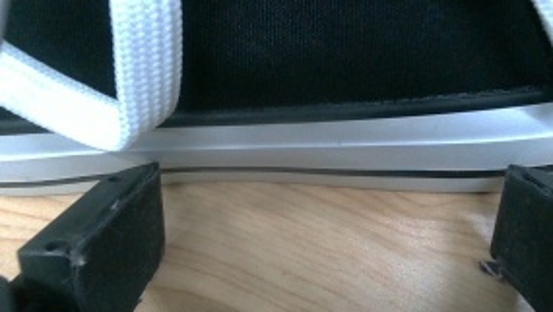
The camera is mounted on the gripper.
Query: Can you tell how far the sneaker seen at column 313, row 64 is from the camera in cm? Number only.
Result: 8.1
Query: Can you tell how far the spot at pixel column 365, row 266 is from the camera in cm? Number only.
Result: 9.9
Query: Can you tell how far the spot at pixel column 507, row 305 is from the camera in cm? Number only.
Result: 9.4
